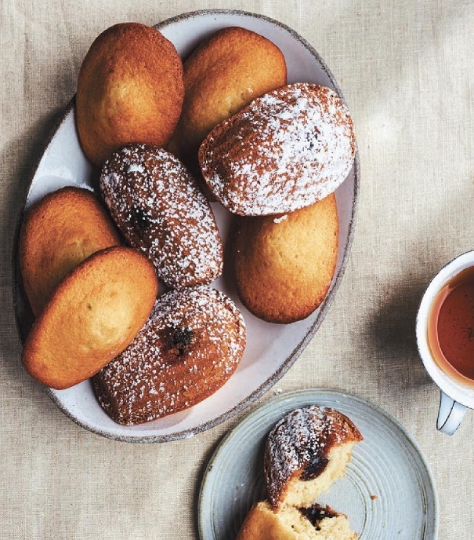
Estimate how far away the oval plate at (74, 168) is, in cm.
58.6
